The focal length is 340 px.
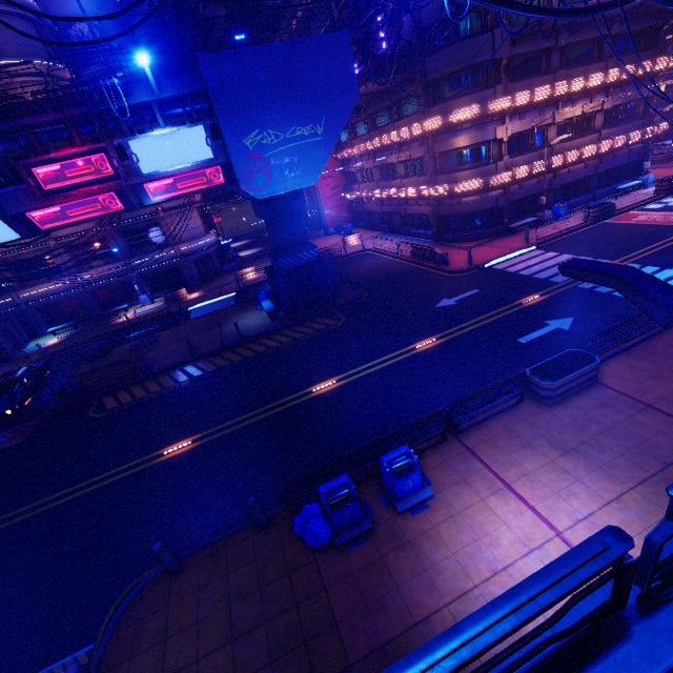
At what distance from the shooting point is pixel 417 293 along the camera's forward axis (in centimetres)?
2106

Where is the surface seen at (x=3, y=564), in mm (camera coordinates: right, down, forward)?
(-10053, 6877, 10164)

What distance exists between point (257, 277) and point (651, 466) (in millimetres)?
31924

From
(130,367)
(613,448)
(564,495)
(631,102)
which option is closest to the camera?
(564,495)

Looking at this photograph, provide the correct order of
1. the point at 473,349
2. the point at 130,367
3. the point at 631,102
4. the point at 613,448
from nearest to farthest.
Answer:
1. the point at 613,448
2. the point at 473,349
3. the point at 130,367
4. the point at 631,102

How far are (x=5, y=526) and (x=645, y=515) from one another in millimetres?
18616

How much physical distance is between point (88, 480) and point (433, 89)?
31041mm

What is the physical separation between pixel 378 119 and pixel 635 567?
1524 inches

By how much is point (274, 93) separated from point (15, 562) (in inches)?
803

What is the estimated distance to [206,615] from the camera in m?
7.39

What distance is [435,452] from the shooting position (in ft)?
32.1

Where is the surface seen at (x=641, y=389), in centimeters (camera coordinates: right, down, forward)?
(913, 159, 1006)

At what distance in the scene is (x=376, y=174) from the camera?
36.5 metres

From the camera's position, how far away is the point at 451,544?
7.50m

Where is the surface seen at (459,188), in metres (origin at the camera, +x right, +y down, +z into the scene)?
(9.34, -11.26, 25.66)

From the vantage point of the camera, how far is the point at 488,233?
27125 millimetres

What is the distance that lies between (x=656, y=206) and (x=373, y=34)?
23.7 metres

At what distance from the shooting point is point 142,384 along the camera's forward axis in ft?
62.0

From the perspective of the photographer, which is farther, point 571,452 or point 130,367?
point 130,367

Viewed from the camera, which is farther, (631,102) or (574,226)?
(631,102)

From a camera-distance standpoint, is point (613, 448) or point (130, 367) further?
point (130, 367)

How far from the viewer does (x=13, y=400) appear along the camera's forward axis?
18.7 meters

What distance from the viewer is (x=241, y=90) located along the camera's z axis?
15.5m
